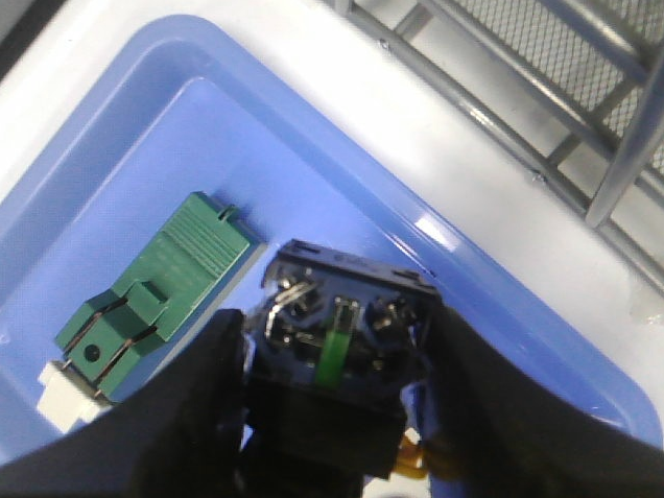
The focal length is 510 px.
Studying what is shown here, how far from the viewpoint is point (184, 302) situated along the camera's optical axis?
0.873ft

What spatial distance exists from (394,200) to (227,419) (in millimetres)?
173

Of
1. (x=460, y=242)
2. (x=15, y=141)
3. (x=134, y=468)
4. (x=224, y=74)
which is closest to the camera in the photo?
(x=134, y=468)

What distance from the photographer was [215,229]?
0.867 feet

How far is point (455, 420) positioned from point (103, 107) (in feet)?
0.85

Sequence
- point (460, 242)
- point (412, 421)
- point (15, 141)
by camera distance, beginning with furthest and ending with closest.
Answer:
point (15, 141) > point (460, 242) > point (412, 421)

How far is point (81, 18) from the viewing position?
31.0 centimetres

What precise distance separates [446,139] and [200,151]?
14.0 centimetres

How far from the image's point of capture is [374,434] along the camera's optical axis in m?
0.11

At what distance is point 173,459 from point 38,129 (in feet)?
1.00

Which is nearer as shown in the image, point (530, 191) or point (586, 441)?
point (586, 441)

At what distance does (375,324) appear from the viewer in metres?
0.11

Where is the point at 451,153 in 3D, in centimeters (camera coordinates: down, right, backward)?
(-5.2, 6.6, -27.9)

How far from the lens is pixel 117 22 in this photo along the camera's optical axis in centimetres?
30.6

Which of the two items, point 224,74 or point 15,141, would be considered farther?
point 15,141

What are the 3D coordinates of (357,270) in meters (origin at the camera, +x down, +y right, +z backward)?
(0.005, 0.006, -0.113)

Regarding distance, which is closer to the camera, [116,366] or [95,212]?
[116,366]

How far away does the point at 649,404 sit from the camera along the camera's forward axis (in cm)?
23.3

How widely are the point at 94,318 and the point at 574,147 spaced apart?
0.25m

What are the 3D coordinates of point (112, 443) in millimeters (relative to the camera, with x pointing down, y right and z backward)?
(25, -29, -68)

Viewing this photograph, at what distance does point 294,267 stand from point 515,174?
0.20 m

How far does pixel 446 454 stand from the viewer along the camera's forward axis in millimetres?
95

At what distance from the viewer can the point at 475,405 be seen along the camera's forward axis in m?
0.08
